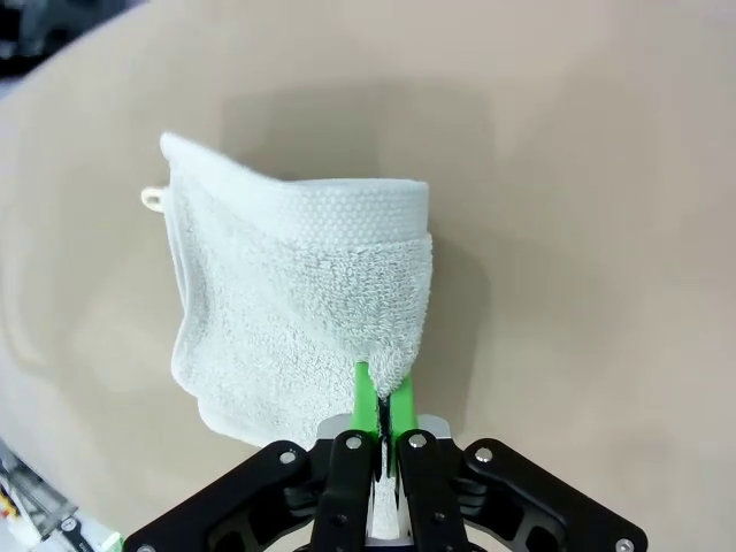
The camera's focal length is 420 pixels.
**If I drew a straight line from the spot at pixel x=618, y=240 to the spot at pixel x=543, y=214, how long would it be in mm?**
38

**From where this photo was taken, how far away is the spot at pixel x=618, y=240 in mm?**
167

**depth from camera for the spot at pixel x=621, y=193
In mm, please.**
161

**Is the spot at pixel x=315, y=349 more distant from the camera than 80 millimetres?**
Yes

